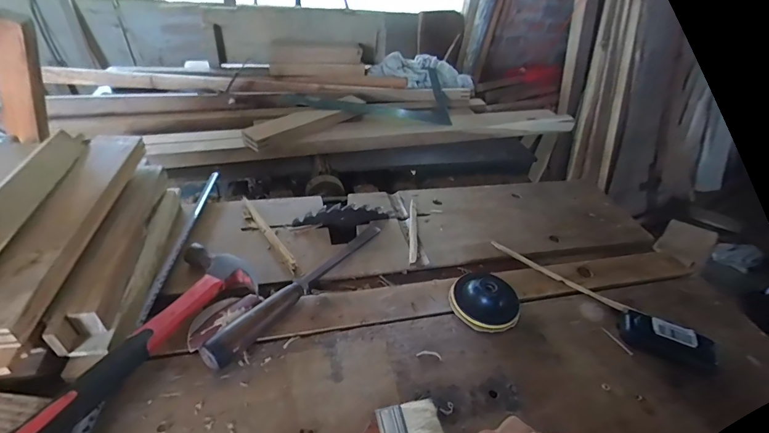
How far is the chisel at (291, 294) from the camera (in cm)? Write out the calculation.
Opposite edges: (206, 366), (369, 225)
Physical size ≈ 28.6 cm
Size in the image = √((369 - 206)² + (366 - 225)²) = 216 px
Focal length ≈ 390 px
Distance from the camera = focal length · physical size / size in the image = 390 · 28.6 / 216 = 51.6 cm
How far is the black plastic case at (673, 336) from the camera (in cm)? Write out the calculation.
Opposite edges: (618, 324), (716, 357)
Physical size ≈ 13.1 cm
Size in the image = √((716 - 618)² + (357 - 324)²) = 103 px
Distance from the camera = focal length · physical size / size in the image = 390 · 13.1 / 103 = 49.6 cm
